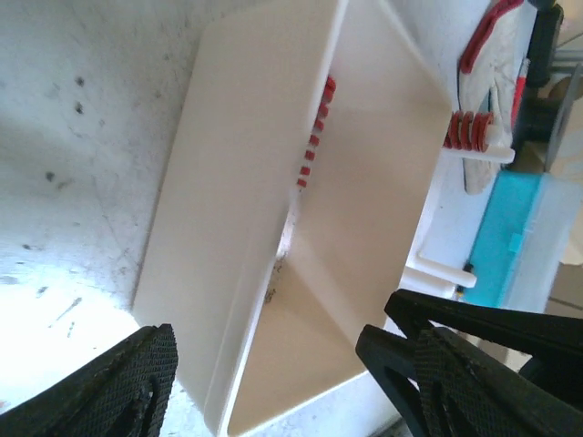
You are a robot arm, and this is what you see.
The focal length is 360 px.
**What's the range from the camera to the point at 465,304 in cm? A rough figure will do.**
13

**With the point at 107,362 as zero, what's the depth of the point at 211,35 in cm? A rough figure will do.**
6

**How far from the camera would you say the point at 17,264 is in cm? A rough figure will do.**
11

